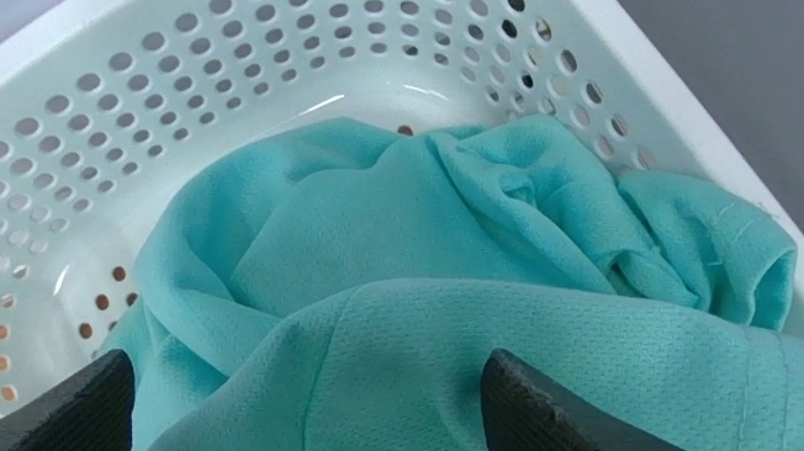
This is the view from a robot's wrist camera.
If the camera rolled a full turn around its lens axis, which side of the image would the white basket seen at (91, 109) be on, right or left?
Left.
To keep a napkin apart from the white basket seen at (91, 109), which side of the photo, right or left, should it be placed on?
Right.
